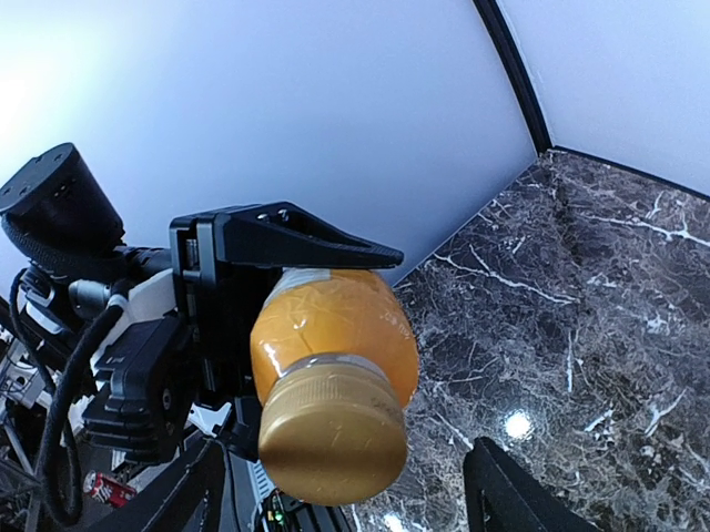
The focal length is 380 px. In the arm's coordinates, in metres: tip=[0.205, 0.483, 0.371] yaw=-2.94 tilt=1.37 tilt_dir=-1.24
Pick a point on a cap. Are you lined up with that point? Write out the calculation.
Cap: at (331, 437)
Going straight down, the gripper lands at: (346, 459)
Gap right in the image ~ 0.003 m
Gap up in the image ~ 0.001 m
Image right, in the arm's axes = (cos(yaw), sin(yaw)) = (cos(-2.94), sin(-2.94)) = (-0.980, -0.200)
Image up, in the arm's axes = (-sin(yaw), cos(yaw)) = (0.200, -0.980)
Move = gap right * image right + gap up * image up = 0.003 * (-0.980, -0.200) + 0.001 * (0.200, -0.980) = (-0.003, -0.002) m
Goal = tip + move = (0.205, 0.483) + (-0.003, -0.002) = (0.202, 0.481) m
Distance to move = sqrt((-0.003)**2 + (-0.002)**2) = 0.004 m
Lined up (within 0.02 m)? 0.004 < 0.02, so yes
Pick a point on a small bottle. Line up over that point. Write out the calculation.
Small bottle: at (334, 344)
Going straight down, the gripper lands at: (346, 459)
Gap right in the image ~ 0.002 m
Gap up in the image ~ 0.034 m
Image right, in the arm's axes = (cos(yaw), sin(yaw)) = (cos(-2.94), sin(-2.94)) = (-0.980, -0.200)
Image up, in the arm's axes = (-sin(yaw), cos(yaw)) = (0.200, -0.980)
Move = gap right * image right + gap up * image up = 0.002 * (-0.980, -0.200) + 0.034 * (0.200, -0.980) = (0.005, -0.034) m
Goal = tip + move = (0.205, 0.483) + (0.005, -0.034) = (0.210, 0.449) m
Distance to move = sqrt(0.005**2 + (-0.034)**2) = 0.034 m
Lined up before moving (within 0.02 m)? 0.034 >= 0.02, so no
